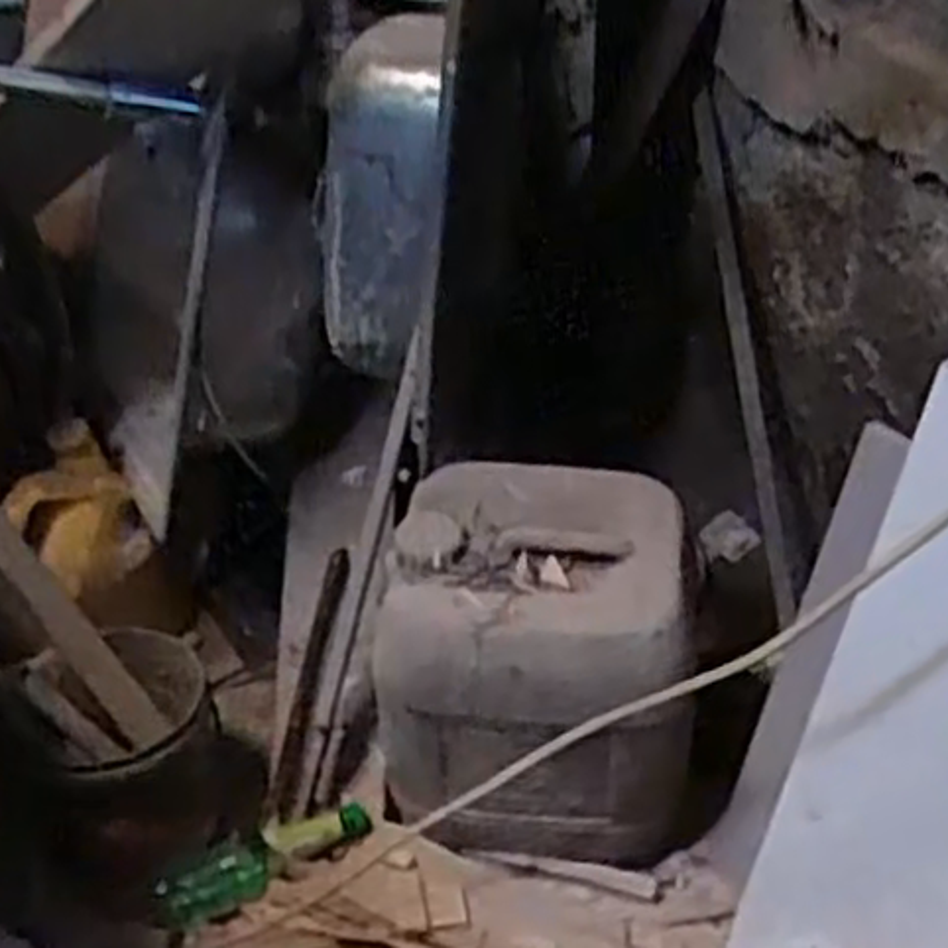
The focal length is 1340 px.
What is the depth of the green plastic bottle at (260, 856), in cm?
133.5
